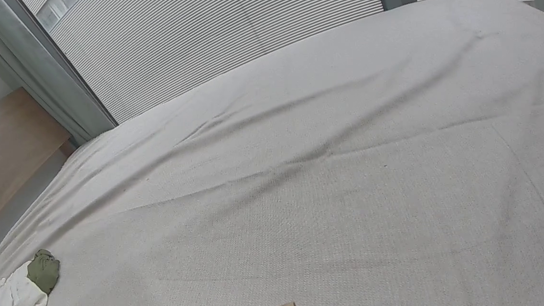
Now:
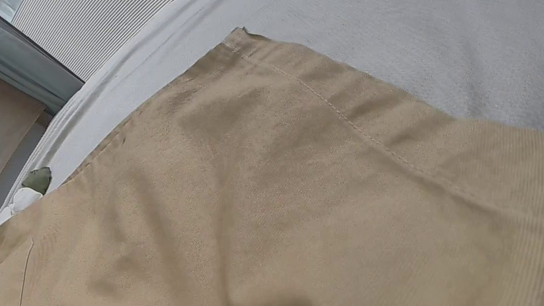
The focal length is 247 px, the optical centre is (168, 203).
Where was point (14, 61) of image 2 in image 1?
[48, 84]
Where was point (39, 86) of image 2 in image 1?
[69, 116]
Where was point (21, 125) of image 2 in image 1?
[42, 151]
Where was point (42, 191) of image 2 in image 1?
[48, 291]
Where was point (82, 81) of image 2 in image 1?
[113, 121]
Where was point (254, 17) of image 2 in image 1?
[321, 293]
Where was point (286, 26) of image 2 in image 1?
out of view
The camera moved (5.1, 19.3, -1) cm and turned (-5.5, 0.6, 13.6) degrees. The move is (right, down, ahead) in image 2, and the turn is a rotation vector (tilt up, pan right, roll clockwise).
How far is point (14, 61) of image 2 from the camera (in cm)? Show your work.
Match in image 1: (48, 84)
Lens distortion: too large to triangulate
Depth ≈ 100.7 cm
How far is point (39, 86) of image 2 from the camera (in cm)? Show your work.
Match in image 1: (69, 116)
Lens distortion: too large to triangulate
Depth ≈ 114.5 cm
